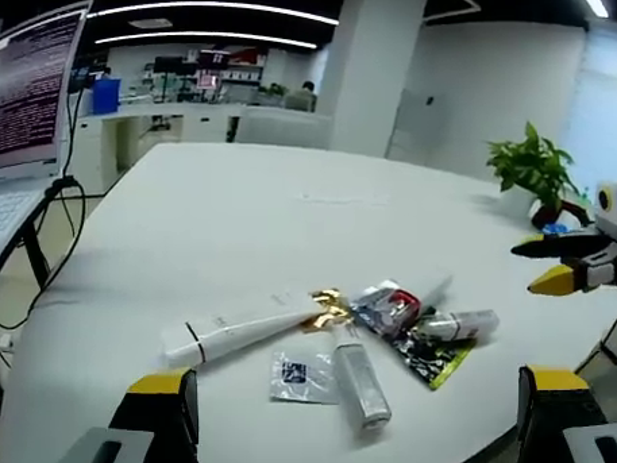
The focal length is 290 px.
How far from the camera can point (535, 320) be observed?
13.79 inches

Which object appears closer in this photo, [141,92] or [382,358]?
[382,358]

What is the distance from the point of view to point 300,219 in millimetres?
550

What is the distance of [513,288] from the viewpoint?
0.43 m

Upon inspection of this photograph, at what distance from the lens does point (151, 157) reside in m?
0.81

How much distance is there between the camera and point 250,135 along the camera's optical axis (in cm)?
123.8

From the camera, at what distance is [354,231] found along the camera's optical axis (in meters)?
0.54

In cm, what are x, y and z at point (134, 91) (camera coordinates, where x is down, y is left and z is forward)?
(-283.2, 360.5, 445.8)

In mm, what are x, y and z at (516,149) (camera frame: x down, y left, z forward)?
(-337, -782, 852)

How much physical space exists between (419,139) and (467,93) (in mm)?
881

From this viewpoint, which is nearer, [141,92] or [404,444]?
[404,444]

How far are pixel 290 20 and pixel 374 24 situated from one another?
371.0cm

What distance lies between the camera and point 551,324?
341 millimetres

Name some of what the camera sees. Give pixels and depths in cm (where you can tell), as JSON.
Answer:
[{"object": "small clear bottle", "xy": [361, 384]}, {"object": "green plant", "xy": [535, 164], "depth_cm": 79.0}, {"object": "long white tube", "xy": [238, 330], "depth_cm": 25.8}, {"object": "little flat sachet", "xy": [300, 379], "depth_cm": 24.1}, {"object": "round white table", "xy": [227, 230], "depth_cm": 47.2}]

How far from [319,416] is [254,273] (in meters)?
0.21

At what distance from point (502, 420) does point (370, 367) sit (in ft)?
0.54

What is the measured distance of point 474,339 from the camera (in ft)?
1.00

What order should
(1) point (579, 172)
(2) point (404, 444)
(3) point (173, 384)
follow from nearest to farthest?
(3) point (173, 384), (2) point (404, 444), (1) point (579, 172)
